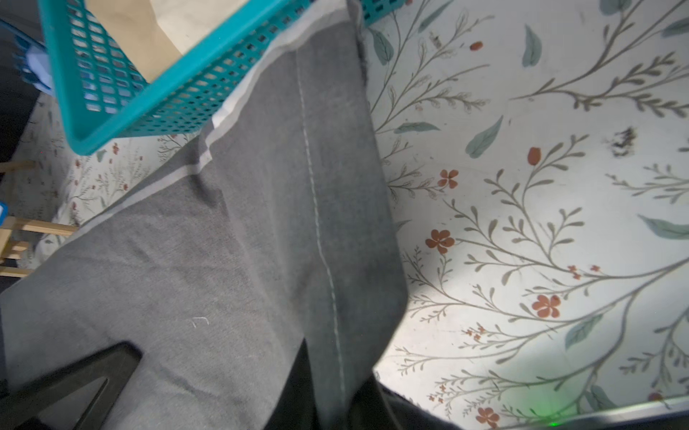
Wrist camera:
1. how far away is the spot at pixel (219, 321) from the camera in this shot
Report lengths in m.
around 0.148 metres
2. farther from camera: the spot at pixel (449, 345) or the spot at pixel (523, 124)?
the spot at pixel (449, 345)
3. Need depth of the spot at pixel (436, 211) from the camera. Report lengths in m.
around 0.194 metres
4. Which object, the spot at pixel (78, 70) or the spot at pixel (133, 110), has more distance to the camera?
the spot at pixel (78, 70)
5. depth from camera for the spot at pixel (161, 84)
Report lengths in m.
around 0.166 metres
